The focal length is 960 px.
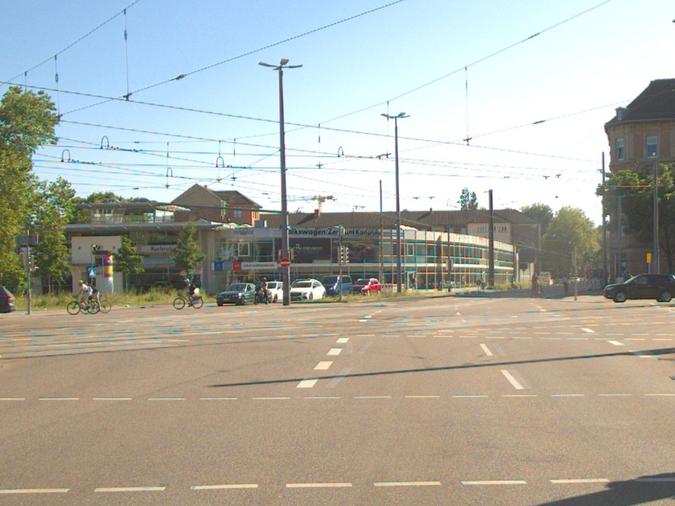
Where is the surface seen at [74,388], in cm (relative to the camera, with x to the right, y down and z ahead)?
(-385, 191, 1443)

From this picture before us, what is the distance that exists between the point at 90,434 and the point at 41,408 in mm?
2336

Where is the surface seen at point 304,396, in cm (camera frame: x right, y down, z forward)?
(-46, 191, 1343)

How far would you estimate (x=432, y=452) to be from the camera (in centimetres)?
874

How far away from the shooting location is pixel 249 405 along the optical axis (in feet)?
40.7

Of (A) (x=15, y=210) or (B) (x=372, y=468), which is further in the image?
(A) (x=15, y=210)

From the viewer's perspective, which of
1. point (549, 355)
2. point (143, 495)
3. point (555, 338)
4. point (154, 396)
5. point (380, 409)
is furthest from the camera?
point (555, 338)

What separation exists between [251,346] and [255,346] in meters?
0.09

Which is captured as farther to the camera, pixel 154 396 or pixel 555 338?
pixel 555 338

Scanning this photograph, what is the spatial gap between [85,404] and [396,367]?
6.55 m

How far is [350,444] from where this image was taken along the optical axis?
30.3 feet

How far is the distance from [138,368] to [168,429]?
24.2ft

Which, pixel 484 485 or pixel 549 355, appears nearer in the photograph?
pixel 484 485

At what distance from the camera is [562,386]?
1440 centimetres

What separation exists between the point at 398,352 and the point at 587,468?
1282cm

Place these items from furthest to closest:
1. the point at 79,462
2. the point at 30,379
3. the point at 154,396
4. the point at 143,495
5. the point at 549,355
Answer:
the point at 549,355 → the point at 30,379 → the point at 154,396 → the point at 79,462 → the point at 143,495

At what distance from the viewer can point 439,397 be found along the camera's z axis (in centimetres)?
1319

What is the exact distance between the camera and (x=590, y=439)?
9.34 meters

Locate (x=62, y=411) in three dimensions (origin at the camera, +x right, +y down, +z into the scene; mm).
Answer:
(-3308, 1827, 11842)

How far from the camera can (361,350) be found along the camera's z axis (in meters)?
21.3

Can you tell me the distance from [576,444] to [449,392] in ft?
15.4

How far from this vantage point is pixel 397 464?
8204 millimetres

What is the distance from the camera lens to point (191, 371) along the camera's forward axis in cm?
1699
